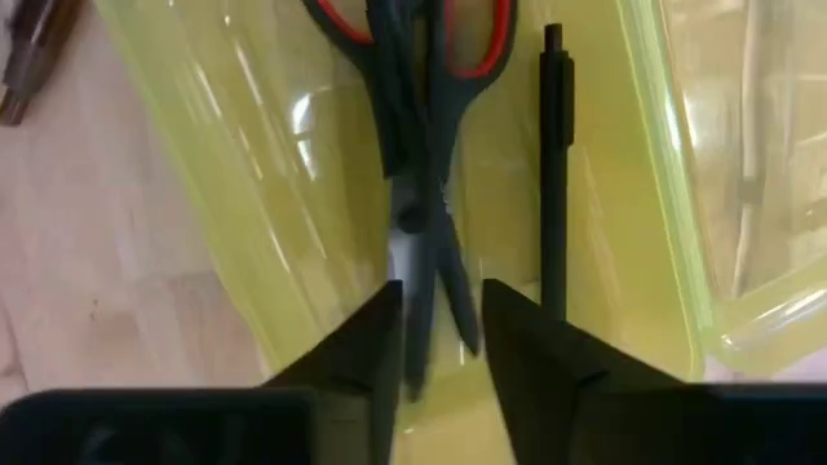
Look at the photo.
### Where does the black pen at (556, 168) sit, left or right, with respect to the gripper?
right

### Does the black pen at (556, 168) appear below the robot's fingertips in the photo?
no

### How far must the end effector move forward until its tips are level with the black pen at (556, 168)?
0.062 m

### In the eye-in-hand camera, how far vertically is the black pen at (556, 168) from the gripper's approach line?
up: 0.023 m

